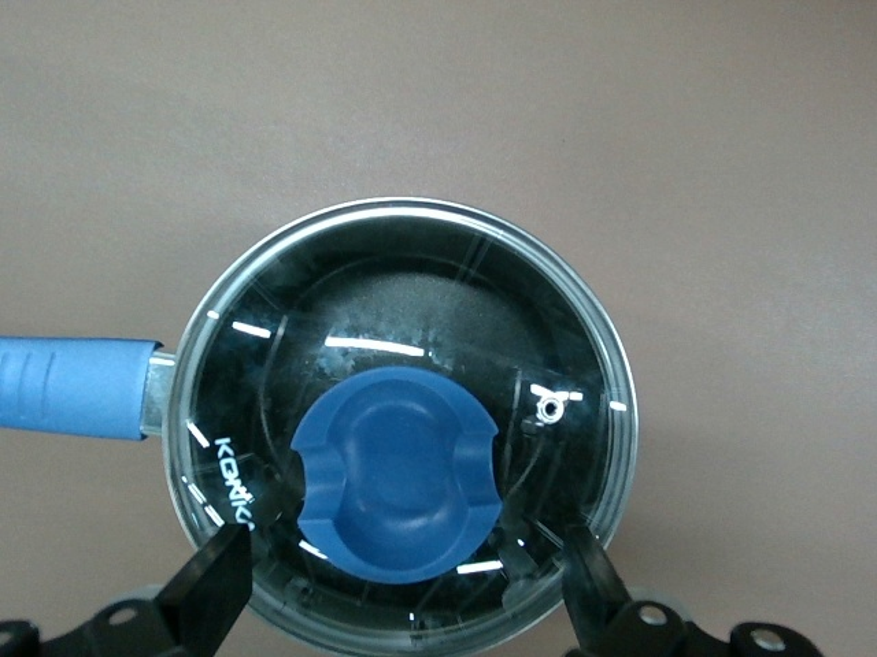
(1) How far away along the pointing direction is the lid @ (385, 308) from the gripper fingertips (inches)? No need to be exact.
Solution: 2
(2) I'm aiming for the lid @ (385, 308): left or right from here?
Solution: left
